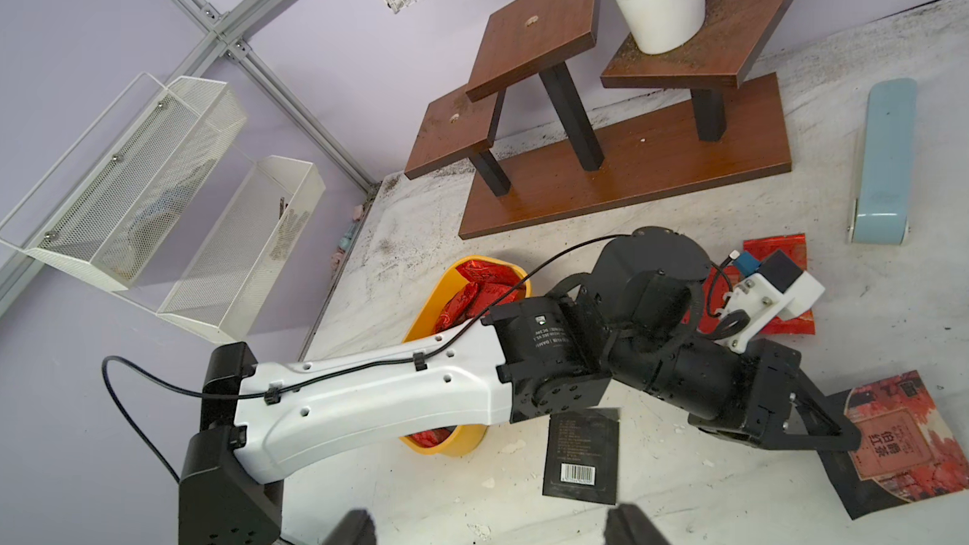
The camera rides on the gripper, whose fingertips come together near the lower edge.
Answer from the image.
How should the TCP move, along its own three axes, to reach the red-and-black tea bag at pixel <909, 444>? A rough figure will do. 12 inches to the right, 6 inches down and 7 inches forward
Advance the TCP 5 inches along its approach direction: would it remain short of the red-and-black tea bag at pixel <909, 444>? Yes
